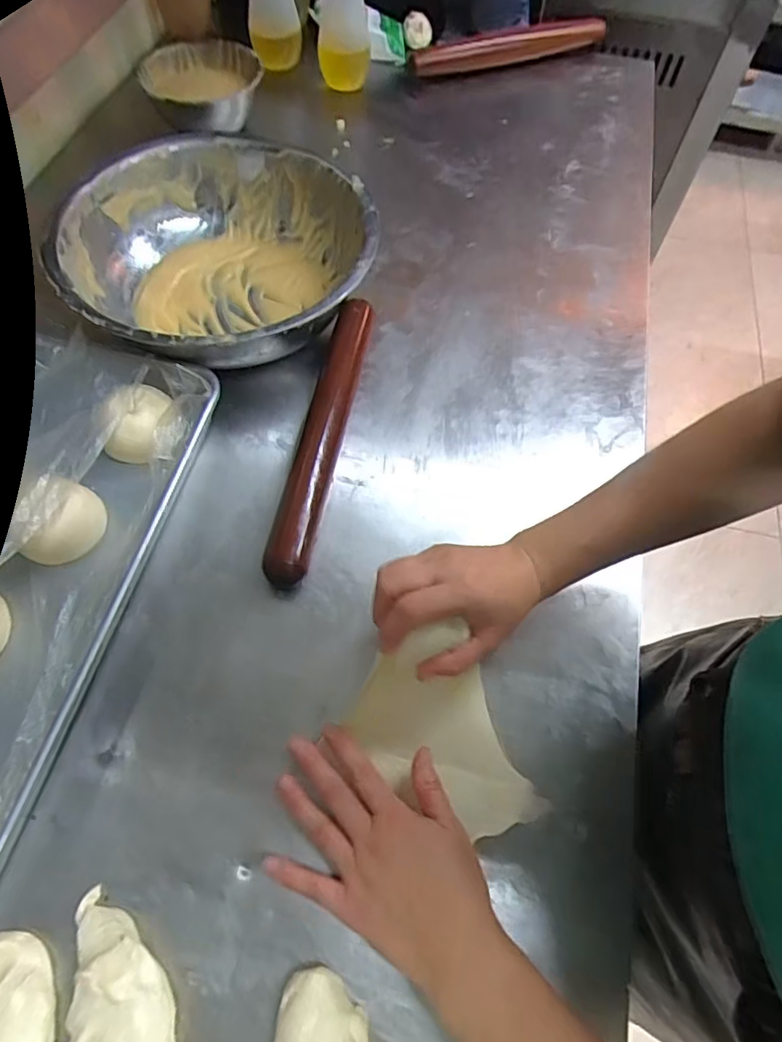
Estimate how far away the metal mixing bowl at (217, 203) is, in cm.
61.1
